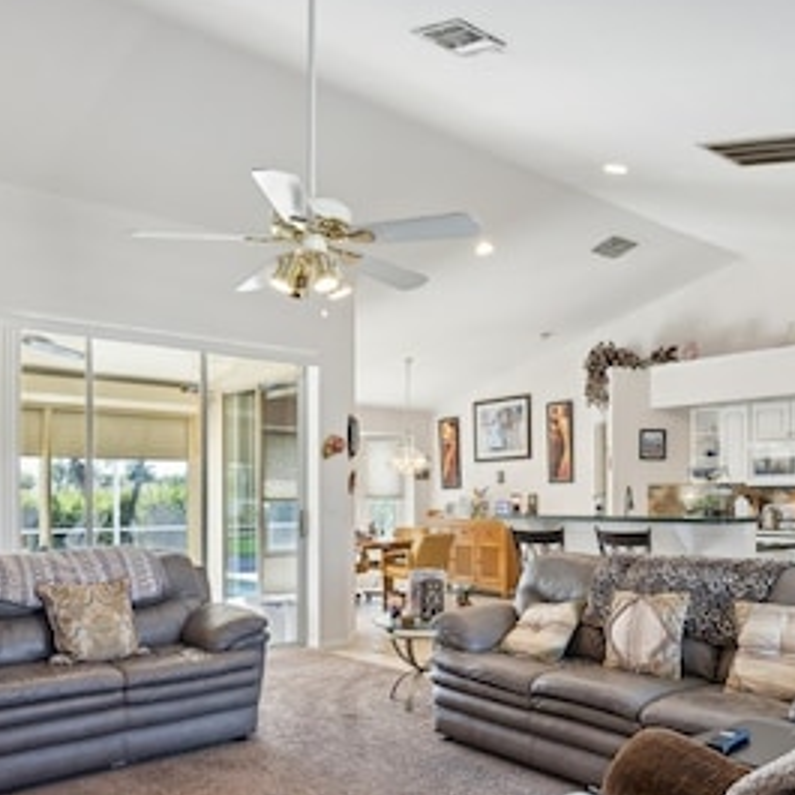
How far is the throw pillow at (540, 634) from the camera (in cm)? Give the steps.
Endpoints: (506, 633), (574, 633)
Real size ≈ 32.6 cm
Size in the image = 574 - 506 = 68 px
Focal length ≈ 860 px
Depth = focal length · real size / size in the image = 860 · 32.6 / 68 = 412.3 cm
